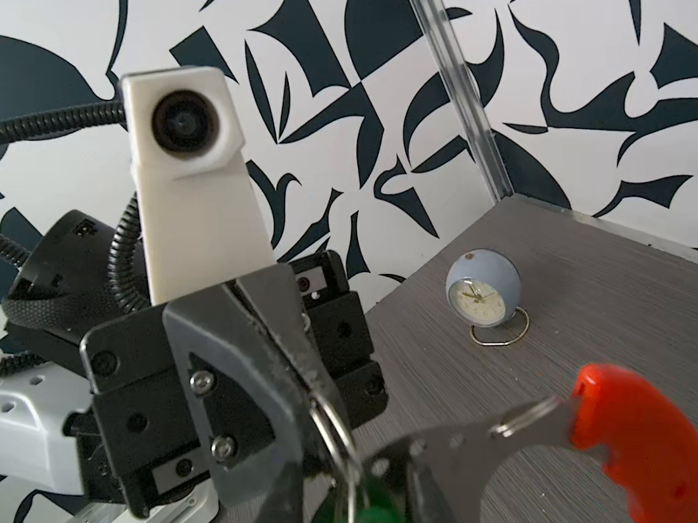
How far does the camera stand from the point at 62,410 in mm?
266

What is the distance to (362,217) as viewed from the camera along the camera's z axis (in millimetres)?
765

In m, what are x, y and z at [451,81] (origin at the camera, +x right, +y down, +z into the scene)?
(0.173, -0.285, 0.719)

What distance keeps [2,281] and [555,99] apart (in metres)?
0.782

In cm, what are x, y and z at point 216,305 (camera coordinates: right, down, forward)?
(-4.2, 1.3, 14.4)

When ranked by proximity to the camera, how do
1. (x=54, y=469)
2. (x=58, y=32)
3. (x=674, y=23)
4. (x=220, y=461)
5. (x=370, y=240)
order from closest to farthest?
(x=220, y=461) → (x=54, y=469) → (x=674, y=23) → (x=58, y=32) → (x=370, y=240)

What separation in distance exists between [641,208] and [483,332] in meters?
0.258

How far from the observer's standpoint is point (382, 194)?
76.5cm

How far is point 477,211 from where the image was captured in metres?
0.841

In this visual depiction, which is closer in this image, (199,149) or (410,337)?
(199,149)

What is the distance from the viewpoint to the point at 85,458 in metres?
0.263

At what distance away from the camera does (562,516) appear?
38.2cm

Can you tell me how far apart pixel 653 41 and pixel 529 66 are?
0.597 feet

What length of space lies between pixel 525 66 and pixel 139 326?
1.992 ft

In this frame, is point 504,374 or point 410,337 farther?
point 410,337

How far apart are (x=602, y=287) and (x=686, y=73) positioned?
233mm

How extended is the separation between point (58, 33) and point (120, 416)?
1.902 ft

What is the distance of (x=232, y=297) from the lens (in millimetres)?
147

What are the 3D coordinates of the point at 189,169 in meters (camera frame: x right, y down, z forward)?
(-0.054, -0.030, 0.151)

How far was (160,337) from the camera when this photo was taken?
152 mm

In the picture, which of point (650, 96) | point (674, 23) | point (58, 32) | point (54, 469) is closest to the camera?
point (54, 469)

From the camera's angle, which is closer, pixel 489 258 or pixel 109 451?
pixel 109 451

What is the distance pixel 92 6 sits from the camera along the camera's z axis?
54.9 centimetres
